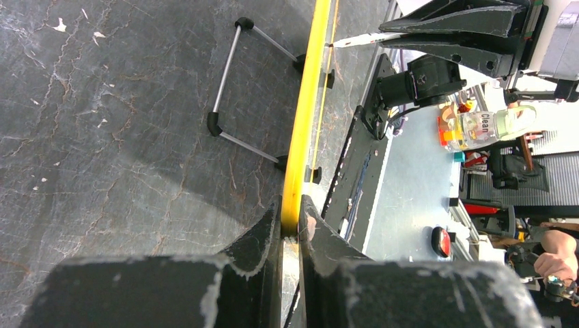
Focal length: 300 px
the marker near <371, 37> ahead of fingertips along the gripper's axis = 8 inches
tool tip to the folding metal stand near <244, 24> along axis = 11 inches
the folding metal stand near <244, 24> lateral side vs the fingertips = left
left or right from the jaws to the marker near <371, 37> = right
